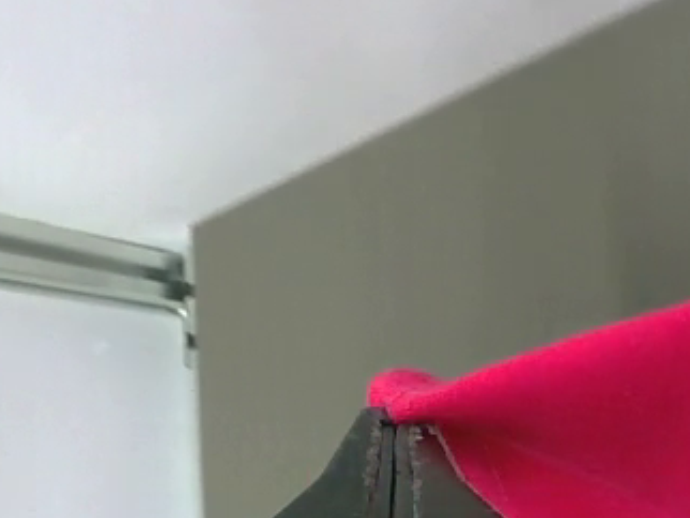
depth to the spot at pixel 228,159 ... 389 mm.
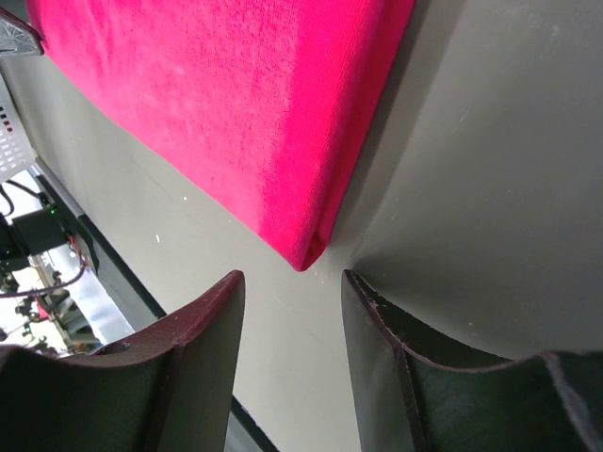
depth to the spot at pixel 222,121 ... 131 mm.
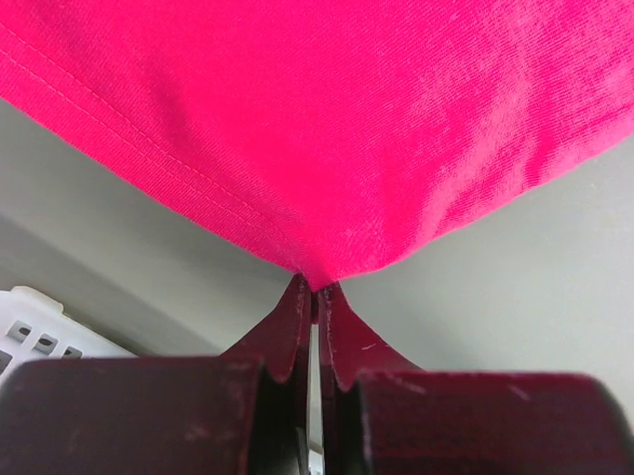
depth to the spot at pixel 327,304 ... 113 mm.
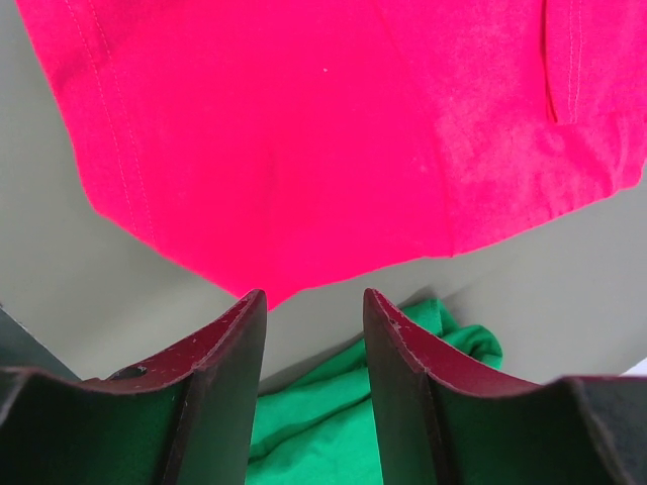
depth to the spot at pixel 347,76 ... 179 mm.
